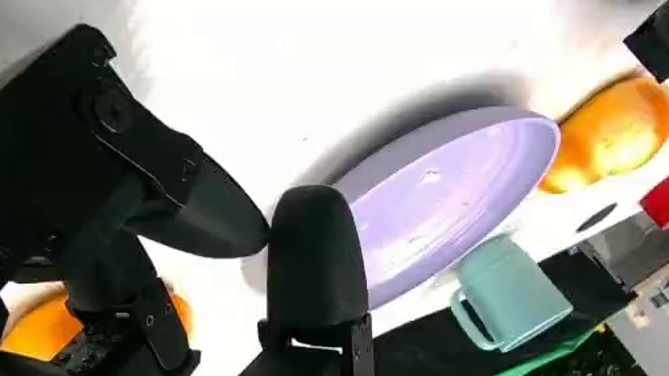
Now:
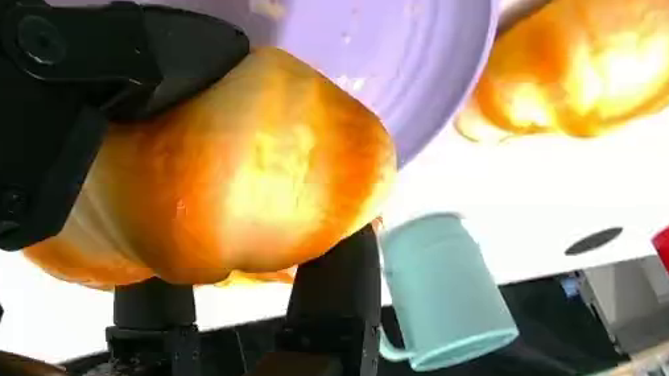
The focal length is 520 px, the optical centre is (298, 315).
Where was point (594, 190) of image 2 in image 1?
[596, 190]
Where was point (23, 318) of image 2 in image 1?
out of view
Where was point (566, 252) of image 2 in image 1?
[577, 230]
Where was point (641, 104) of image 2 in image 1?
[639, 164]
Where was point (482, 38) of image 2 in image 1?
[546, 159]
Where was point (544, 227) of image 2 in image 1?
[562, 221]
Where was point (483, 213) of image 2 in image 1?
[522, 227]
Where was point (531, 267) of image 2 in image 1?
[551, 249]
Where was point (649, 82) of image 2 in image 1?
[642, 154]
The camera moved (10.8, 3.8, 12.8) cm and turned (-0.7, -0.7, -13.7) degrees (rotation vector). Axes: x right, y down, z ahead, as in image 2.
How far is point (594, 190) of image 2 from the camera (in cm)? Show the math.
Same point in image 1: (596, 190)
Lens distortion: small
With the camera's turn undone = (596, 190) rotated by (0.7, 0.7, 13.7) degrees = (627, 258)
Shift in y = 258 - 190 = 68 px
Pixels from centre = 258 - 315 = -57 px
Depth = (focal length · move down - pixels from centre · move ahead) / shift = (520 · 3.8 - (-57) · 12.8) / 68 = (1976 - (-729.6)) / 68 = 2705.6 / 68 = 39.8 cm
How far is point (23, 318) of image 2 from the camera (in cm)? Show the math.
Same point in image 1: out of view, so can't triangulate
Depth by eye ≈ 34.6 cm
